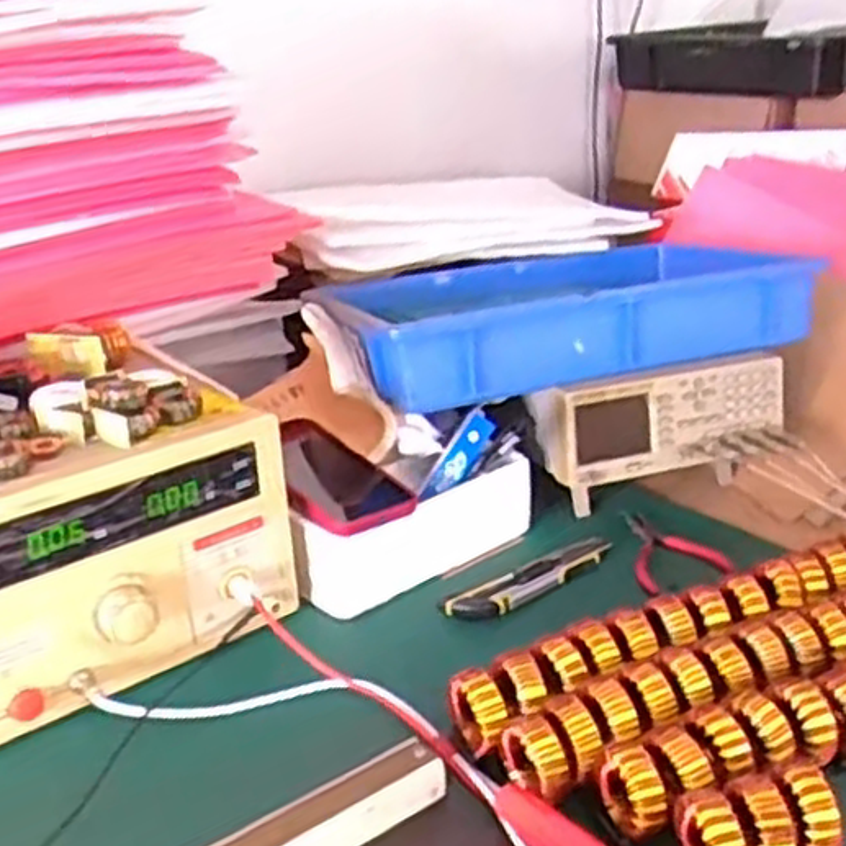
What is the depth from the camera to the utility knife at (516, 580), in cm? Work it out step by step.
Opposite edges: (447, 616), (611, 545)
Real span across the line of sight ≈ 14.4 cm
Apparent span = √((611 − 447)² + (616 − 545)²) = 179 px
Focal length ≈ 1060 px
Distance = focal length × real span / apparent span = 1060 × 14.4 / 179 = 85.3 cm
